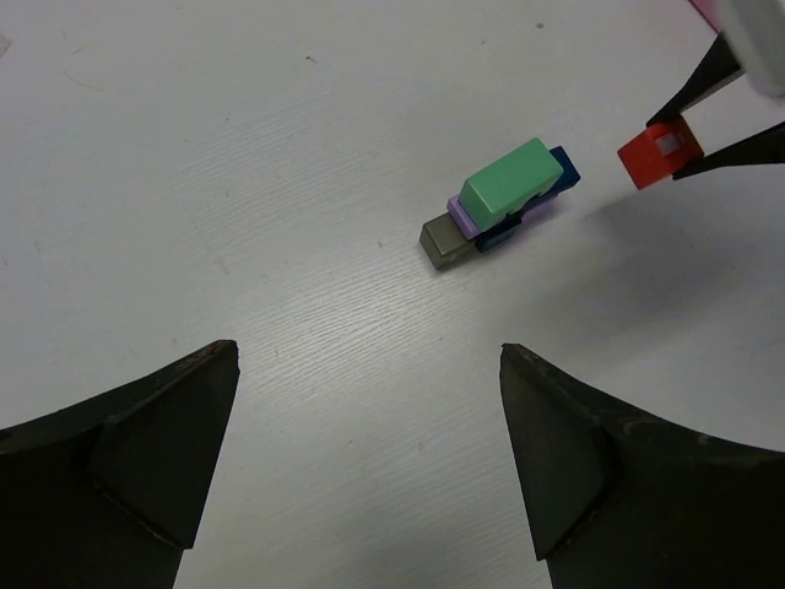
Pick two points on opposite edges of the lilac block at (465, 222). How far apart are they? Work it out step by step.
Actual span ≈ 3.2 cm
Opposite edges: (449, 198), (474, 236)
Span in the image = √((474 − 449)² + (236 − 198)²) = 45 px
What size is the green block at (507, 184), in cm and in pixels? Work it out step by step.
Actual span ≈ 6.5 cm
Opposite edges: (466, 212), (552, 155)
Span in the image = √((552 − 466)² + (212 − 155)²) = 103 px
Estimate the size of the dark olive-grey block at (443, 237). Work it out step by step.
Actual span ≈ 3.4 cm
Opposite edges: (433, 220), (457, 260)
Span in the image = √((457 − 433)² + (260 − 220)²) = 47 px
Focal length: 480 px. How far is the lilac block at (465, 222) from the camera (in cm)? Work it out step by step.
Distance = focal length × actual span ÷ span in the image = 480 × 3.2 ÷ 45 = 34.1 cm
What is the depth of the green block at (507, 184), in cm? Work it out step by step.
Distance = focal length × actual span ÷ span in the image = 480 × 6.5 ÷ 103 = 30.3 cm
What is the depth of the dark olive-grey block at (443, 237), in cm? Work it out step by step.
Distance = focal length × actual span ÷ span in the image = 480 × 3.4 ÷ 47 = 34.7 cm
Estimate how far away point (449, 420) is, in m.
0.341
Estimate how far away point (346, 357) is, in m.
0.350
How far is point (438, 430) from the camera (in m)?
0.339
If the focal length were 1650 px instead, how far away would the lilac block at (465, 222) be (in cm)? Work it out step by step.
Distance = focal length × actual span ÷ span in the image = 1650 × 3.2 ÷ 45 = 117.3 cm
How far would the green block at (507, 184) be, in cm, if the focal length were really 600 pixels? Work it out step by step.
Distance = focal length × actual span ÷ span in the image = 600 × 6.5 ÷ 103 = 37.9 cm
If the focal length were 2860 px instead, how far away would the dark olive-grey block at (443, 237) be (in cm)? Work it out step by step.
Distance = focal length × actual span ÷ span in the image = 2860 × 3.4 ÷ 47 = 206.9 cm
